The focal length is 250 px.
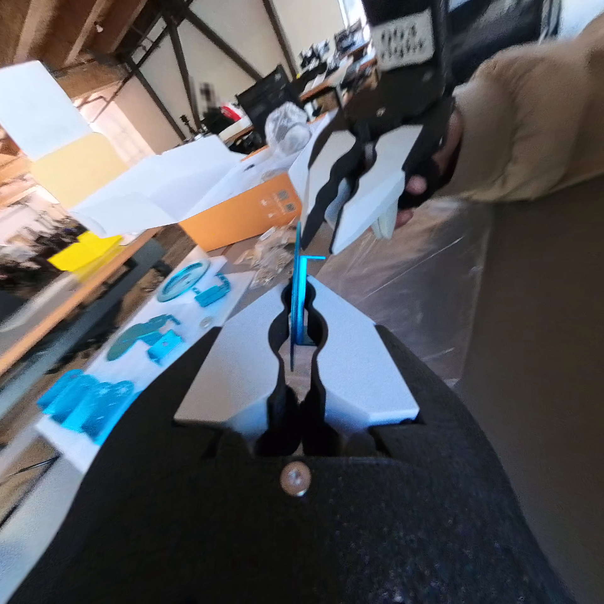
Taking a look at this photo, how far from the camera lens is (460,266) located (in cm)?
24.0

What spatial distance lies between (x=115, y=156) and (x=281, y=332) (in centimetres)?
143.8

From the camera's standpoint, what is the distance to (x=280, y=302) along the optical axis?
10.9cm

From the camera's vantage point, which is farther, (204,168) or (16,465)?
(204,168)

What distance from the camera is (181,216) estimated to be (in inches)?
22.92

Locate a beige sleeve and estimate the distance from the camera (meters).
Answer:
[522,131], 0.227 meters

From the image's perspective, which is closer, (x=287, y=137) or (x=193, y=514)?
(x=193, y=514)

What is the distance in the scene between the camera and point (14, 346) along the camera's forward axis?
0.817m

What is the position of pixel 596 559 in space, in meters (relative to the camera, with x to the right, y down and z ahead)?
(0.125, 0.110, 0.108)

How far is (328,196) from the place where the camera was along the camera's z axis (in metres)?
0.183

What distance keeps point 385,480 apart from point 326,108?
295.6 cm

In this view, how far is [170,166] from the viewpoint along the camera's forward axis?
0.826m

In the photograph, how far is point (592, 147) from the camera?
22.6 centimetres

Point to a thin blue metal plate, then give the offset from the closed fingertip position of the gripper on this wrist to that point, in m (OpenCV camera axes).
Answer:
(296, 313), offset (-0.002, 0.020, -0.037)

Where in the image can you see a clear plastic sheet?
(408, 277)

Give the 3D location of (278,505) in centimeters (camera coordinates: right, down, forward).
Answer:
(-0.4, 3.7, 4.6)

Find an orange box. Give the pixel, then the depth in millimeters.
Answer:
[235,222], 510 millimeters

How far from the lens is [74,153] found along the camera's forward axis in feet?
3.190

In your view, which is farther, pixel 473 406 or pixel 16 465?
pixel 16 465

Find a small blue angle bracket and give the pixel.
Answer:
(314, 258)

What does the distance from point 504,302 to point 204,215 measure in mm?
507

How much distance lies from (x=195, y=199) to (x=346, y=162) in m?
0.568
